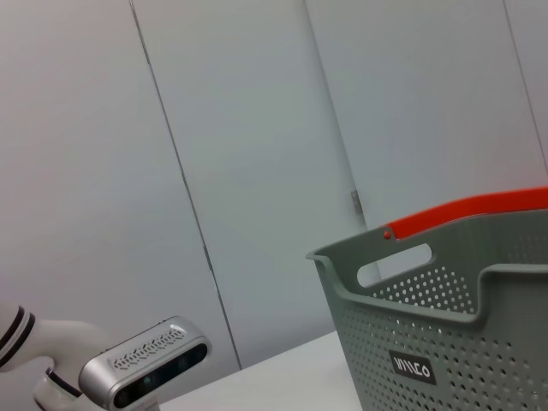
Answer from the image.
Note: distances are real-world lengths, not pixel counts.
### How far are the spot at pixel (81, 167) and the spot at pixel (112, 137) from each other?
distance from the spot at pixel (81, 167) to the spot at pixel (112, 137) is roughly 7.4 centimetres

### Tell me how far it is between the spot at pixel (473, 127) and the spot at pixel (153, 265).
The spot at pixel (473, 127) and the spot at pixel (153, 265) sit about 58.1 centimetres from each other.

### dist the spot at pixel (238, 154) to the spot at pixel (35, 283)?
In the real scene, the spot at pixel (238, 154) and the spot at pixel (35, 283) are separated by 41.7 centimetres, point to point.

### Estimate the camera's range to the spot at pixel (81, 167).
The estimated depth of the spot at pixel (81, 167) from the camera is 91.1 centimetres.

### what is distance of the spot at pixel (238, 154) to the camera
The spot at pixel (238, 154) appears at a camera distance of 97.7 centimetres.

